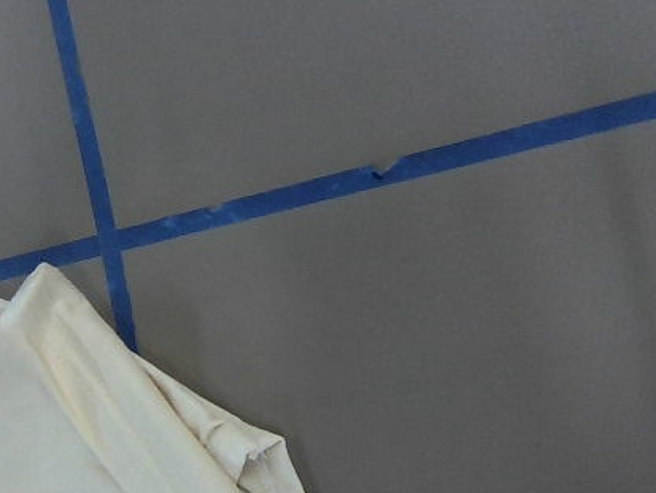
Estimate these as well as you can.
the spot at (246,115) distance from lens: 312 millimetres
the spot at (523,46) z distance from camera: 288 millimetres
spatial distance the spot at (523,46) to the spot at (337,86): 74 millimetres
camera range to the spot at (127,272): 327 millimetres
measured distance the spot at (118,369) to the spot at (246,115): 123 millimetres
